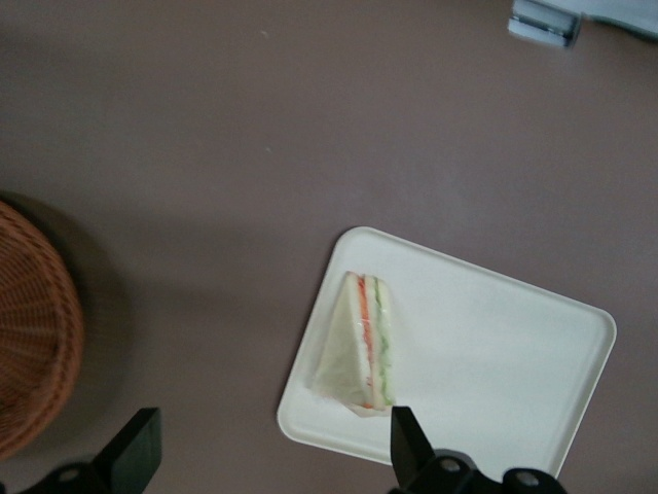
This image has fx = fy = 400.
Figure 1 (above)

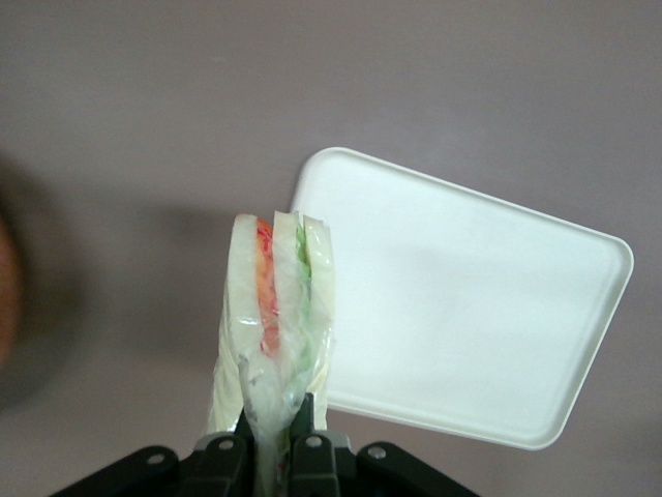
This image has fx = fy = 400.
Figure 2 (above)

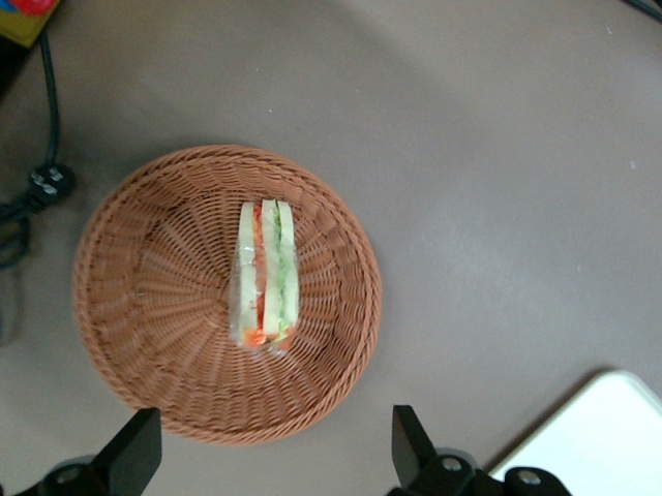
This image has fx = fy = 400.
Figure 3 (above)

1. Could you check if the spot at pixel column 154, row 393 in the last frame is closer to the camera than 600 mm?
yes
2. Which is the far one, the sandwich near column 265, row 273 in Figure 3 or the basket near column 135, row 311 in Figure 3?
the basket
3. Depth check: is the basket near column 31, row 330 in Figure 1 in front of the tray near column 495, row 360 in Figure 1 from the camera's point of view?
yes
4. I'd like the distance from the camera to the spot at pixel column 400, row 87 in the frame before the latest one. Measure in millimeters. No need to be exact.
392 mm
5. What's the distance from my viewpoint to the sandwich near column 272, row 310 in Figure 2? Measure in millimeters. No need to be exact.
149 mm
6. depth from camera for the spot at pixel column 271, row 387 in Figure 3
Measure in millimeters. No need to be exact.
425 mm
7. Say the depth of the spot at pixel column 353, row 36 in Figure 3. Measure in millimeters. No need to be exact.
397 mm
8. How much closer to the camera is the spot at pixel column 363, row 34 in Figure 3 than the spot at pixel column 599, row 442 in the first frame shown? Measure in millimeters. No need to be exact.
121 mm
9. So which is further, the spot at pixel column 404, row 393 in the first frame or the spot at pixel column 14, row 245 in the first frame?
the spot at pixel column 404, row 393 in the first frame
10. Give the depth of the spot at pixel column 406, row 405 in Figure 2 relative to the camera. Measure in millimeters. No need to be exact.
455 mm
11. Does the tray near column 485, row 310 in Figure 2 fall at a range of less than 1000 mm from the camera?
yes
